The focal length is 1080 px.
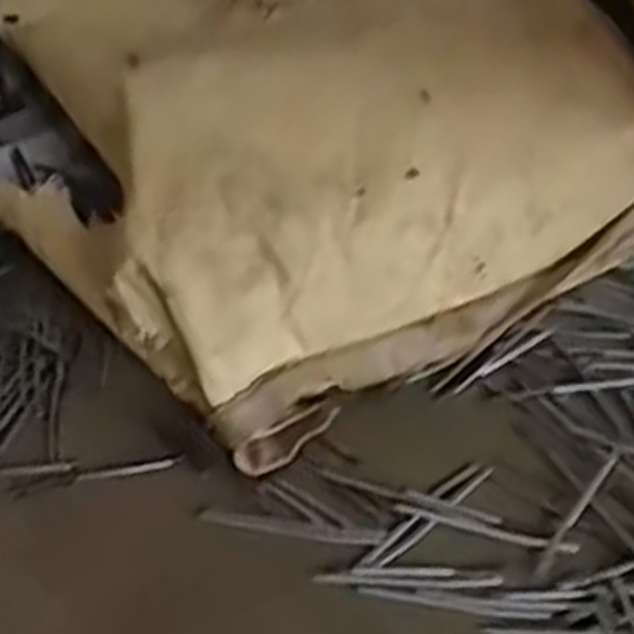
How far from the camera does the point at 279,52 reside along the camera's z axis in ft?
2.386

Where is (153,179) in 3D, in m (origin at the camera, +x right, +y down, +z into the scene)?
(-0.098, -0.083, 0.639)

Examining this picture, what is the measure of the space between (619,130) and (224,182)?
0.278 meters

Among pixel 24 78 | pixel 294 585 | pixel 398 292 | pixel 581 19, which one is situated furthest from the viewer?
pixel 24 78

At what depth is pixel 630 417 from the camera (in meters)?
0.696

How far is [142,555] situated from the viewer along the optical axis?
607 mm

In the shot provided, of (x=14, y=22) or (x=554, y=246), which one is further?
(x=14, y=22)

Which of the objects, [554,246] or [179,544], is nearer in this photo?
[179,544]

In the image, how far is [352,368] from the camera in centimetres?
68.6

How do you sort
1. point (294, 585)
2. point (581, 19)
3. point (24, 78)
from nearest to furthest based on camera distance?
point (294, 585) → point (581, 19) → point (24, 78)

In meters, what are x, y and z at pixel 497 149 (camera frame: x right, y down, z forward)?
(0.117, -0.110, 0.701)

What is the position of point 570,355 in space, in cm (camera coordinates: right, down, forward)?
(16.9, 2.5, 72.8)

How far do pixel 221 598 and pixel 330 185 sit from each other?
0.830 feet

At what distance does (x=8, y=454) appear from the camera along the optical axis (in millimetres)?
650

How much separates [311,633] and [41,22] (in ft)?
1.683

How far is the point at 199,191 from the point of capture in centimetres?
63.5

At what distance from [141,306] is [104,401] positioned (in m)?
0.072

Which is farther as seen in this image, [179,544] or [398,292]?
[398,292]

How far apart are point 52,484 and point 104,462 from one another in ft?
0.108

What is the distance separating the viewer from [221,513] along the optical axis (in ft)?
2.079

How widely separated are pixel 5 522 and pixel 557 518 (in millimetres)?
320

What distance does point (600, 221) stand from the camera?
0.723 m

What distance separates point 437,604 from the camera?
60.4 cm
